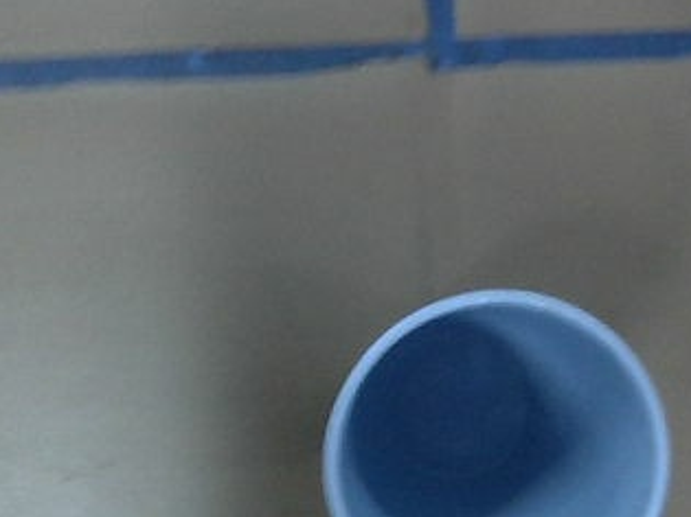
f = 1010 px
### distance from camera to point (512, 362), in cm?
around 32.7 cm

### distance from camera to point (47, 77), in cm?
around 33.3 cm

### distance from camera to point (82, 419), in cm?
around 33.3 cm

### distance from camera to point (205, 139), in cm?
around 33.2 cm

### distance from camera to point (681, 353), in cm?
around 32.8 cm

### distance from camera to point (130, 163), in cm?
around 33.2 cm

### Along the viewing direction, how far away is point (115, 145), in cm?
around 33.3 cm

